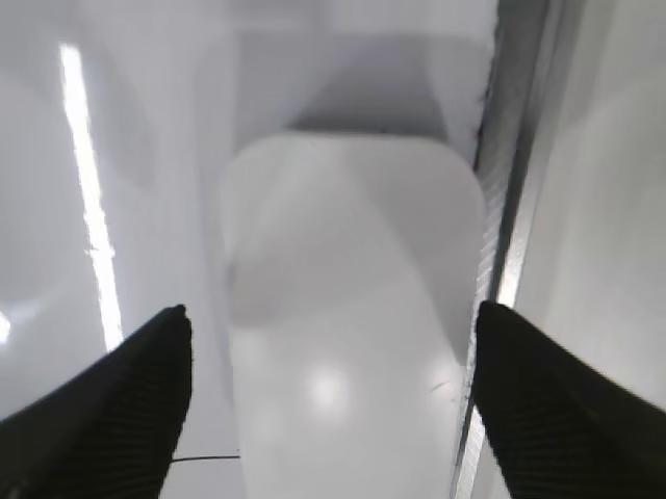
In this picture, how far from the camera is the eraser at pixel (343,230) in inches? Leave out the unit.
4.5

How far is it from the eraser at pixel (343,230) over to point (479,97) in inches? Leave out the unit.
1.9

Point (196,439) and point (158,321): which one is nearer to the camera?
point (158,321)

For my depth test, please say which of point (237,260) and point (21,101) is the farther object.
point (21,101)

ok so point (553,129) and point (8,246), which one is further away from the camera in this shot
point (8,246)

How far does the camera sit from point (479,97) in inches? Leave out the unit.
5.0

